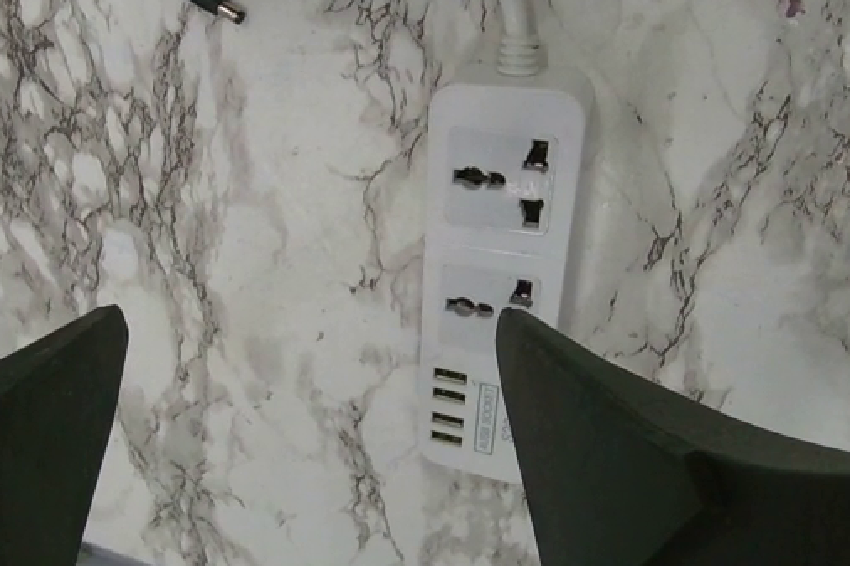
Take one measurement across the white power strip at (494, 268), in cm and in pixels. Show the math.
Physical size ≈ 4.8 cm
Edge pixels: (426, 259), (567, 279)
Size in the image = √((567 - 426)² + (279 - 259)²) = 142 px
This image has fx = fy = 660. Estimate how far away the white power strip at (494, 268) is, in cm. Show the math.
Depth = focal length · physical size / size in the image = 660 · 4.8 / 142 = 22.3 cm
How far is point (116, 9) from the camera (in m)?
0.28
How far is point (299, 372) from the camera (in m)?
0.33
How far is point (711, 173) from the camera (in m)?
0.22
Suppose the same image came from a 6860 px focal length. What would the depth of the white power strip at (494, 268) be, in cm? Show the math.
Depth = focal length · physical size / size in the image = 6860 · 4.8 / 142 = 231.9 cm
